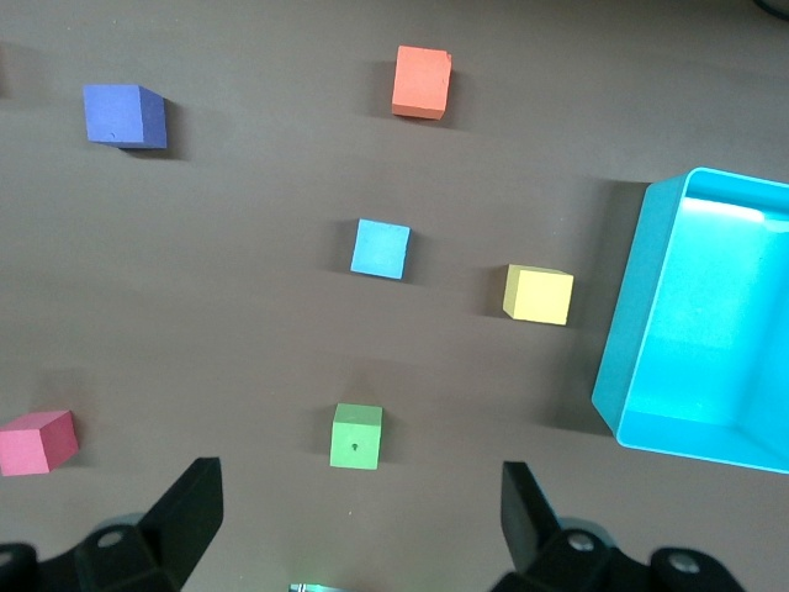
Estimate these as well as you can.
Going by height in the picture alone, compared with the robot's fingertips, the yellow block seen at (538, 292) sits higher.
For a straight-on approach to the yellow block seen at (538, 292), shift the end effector 0.180 meters right and 0.019 meters up.
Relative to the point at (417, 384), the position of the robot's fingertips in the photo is lower.
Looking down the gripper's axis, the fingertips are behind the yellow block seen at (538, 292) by 0.400 meters.
